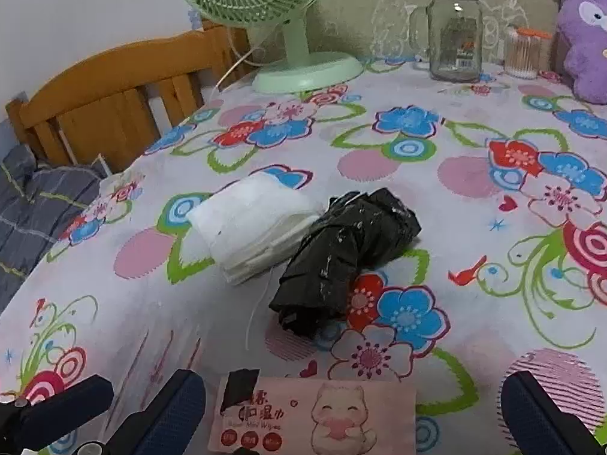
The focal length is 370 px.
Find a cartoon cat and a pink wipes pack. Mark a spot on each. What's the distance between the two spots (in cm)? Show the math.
Cartoon cat: at (340, 412), depth ≈ 15.1 cm
Pink wipes pack: at (290, 420), depth ≈ 15.0 cm
Difference in the image plane ≈ 2.2 cm
Depth difference = 15.1 - 15.0 = 0.1 cm
Straight-line distance = √(difference in the image plane² + depth difference²) = √(2.2² + 0.1²) = 2.2 cm
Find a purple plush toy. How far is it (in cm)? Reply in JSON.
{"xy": [606, 69], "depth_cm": 36.2}
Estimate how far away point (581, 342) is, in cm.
16.8
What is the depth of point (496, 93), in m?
0.419
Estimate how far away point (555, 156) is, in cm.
29.9
